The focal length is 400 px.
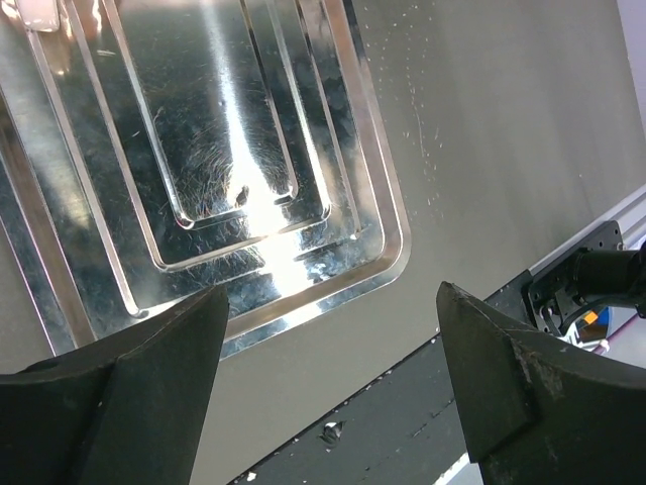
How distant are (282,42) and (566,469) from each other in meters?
0.297

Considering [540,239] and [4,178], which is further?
[540,239]

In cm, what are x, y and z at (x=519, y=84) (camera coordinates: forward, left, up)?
(42.0, -20.6, 17.1)

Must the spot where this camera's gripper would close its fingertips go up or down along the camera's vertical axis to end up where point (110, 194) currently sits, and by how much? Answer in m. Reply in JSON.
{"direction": "up", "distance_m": 0.048}

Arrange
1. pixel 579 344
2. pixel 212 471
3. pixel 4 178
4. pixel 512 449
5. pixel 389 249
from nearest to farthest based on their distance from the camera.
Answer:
pixel 512 449 < pixel 4 178 < pixel 212 471 < pixel 389 249 < pixel 579 344

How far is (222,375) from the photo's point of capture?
10.49 inches

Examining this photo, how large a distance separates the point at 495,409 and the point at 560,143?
0.456m

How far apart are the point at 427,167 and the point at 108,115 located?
253mm

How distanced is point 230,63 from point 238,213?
0.103 metres

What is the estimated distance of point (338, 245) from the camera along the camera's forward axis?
309mm

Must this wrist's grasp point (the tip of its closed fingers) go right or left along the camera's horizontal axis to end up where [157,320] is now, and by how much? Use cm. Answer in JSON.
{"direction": "left", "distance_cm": 4.7}

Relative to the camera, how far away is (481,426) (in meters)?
0.105

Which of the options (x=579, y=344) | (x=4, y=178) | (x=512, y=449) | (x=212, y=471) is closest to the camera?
(x=512, y=449)

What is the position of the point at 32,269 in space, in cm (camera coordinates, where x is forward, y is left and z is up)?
(21.0, 15.9, -1.4)

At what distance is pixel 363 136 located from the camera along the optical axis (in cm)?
32.0

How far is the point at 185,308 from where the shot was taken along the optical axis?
0.382ft

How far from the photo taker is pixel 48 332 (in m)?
0.212

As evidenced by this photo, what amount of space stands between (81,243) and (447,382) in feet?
1.036

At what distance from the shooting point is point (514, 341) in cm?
8.9

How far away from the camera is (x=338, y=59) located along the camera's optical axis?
309mm

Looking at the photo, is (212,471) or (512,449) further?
(212,471)

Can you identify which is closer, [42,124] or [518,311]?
[42,124]

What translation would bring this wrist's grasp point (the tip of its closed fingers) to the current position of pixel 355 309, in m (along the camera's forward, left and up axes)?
(0.170, -0.021, -0.034)

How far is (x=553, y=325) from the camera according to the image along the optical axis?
42.5cm

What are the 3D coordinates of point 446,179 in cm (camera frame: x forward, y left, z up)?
(36.8, -11.1, 6.0)

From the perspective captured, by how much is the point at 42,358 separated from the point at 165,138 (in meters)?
0.145

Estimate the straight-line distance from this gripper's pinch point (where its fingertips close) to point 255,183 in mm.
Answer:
151
